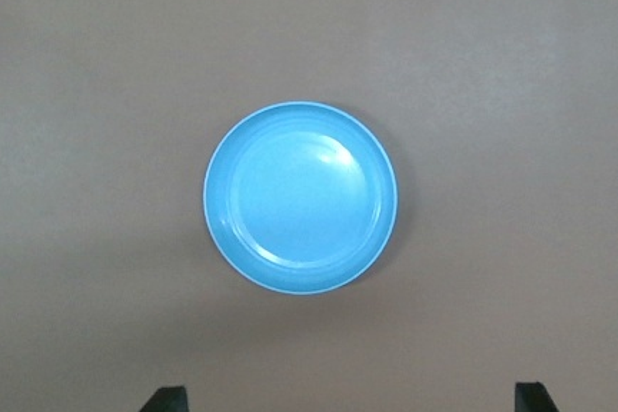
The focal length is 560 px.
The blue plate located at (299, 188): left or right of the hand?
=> left
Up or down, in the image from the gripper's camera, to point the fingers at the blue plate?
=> up
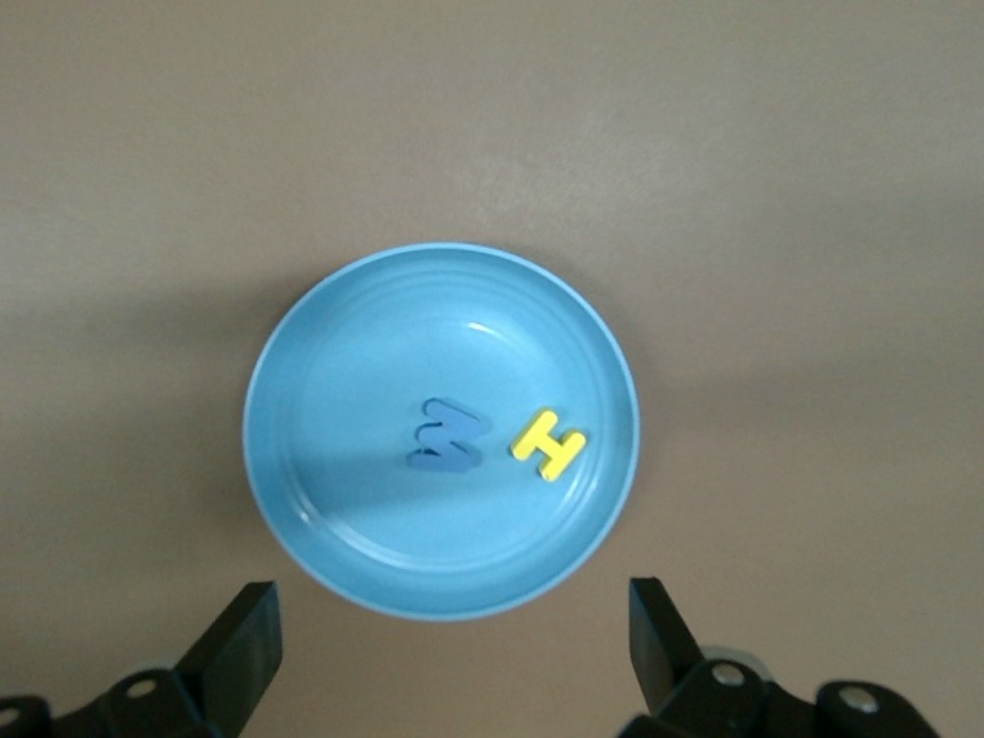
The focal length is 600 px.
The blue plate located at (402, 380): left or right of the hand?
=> left
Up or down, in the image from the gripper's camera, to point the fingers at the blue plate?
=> up
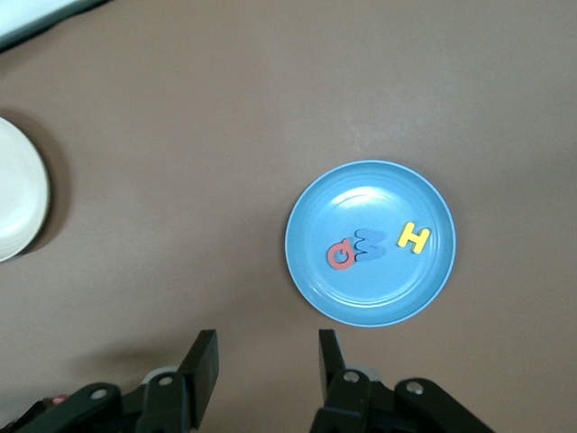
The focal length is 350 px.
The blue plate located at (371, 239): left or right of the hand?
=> right
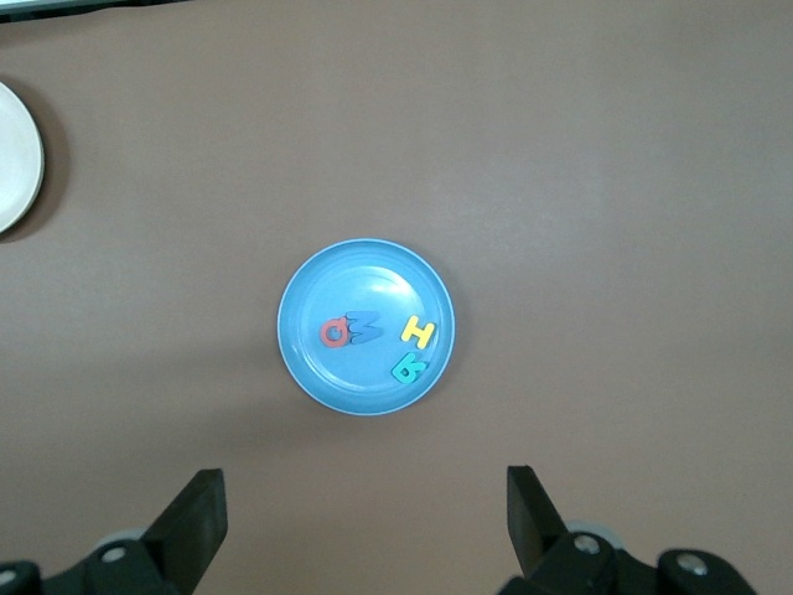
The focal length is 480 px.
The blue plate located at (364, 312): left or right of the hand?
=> left
